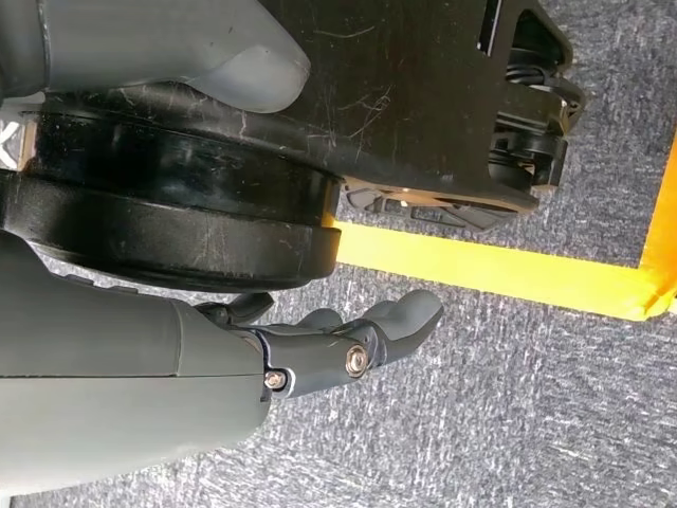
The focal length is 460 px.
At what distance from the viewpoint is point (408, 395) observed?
13.44 inches

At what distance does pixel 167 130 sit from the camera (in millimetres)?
83

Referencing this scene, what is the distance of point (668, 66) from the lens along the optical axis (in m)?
0.293

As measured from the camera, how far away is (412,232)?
347 mm

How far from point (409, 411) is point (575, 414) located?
10.9cm

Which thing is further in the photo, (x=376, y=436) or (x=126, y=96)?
(x=376, y=436)

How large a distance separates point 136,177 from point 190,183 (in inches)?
0.39

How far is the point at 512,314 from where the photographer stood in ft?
1.044

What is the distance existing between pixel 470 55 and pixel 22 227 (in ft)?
0.343

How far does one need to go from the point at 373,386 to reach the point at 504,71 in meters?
0.277

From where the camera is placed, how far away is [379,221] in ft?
1.168

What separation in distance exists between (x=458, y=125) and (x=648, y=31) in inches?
10.75

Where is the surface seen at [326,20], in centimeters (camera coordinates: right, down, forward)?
(-0.2, -4.1, 8.0)

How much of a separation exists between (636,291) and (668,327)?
2.7cm

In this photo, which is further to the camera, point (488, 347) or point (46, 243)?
point (488, 347)

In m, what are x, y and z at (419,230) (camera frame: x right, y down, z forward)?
(0.060, -0.018, 0.345)

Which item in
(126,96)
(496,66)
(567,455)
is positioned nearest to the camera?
(126,96)

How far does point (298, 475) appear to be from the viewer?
0.371 metres

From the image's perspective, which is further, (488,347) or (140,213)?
(488,347)

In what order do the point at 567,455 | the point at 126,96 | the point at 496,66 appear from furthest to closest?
the point at 567,455 > the point at 496,66 > the point at 126,96

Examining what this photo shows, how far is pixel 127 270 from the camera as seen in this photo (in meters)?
0.085

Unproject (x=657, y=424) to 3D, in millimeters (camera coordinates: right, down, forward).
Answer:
(196, 105, 288)

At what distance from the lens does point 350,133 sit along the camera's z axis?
3.50 inches
